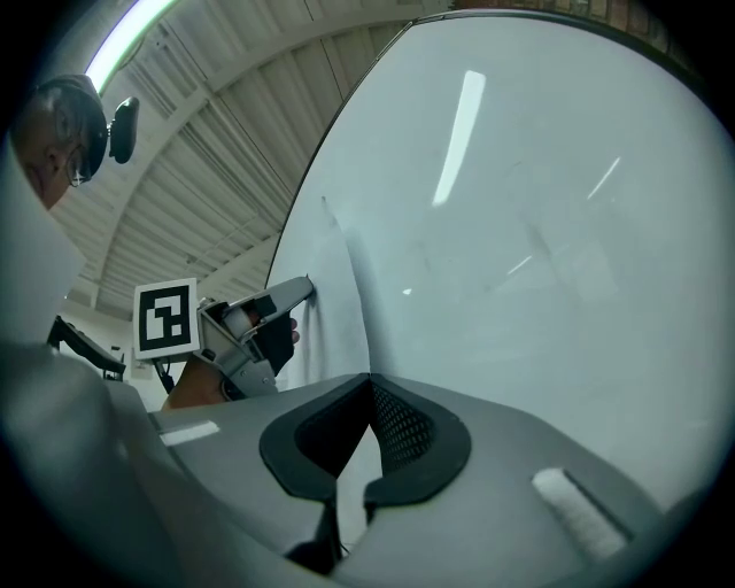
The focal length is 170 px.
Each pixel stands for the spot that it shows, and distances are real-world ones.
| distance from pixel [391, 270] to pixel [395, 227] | 39mm |
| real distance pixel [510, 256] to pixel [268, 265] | 2020mm |
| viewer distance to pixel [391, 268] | 153mm |
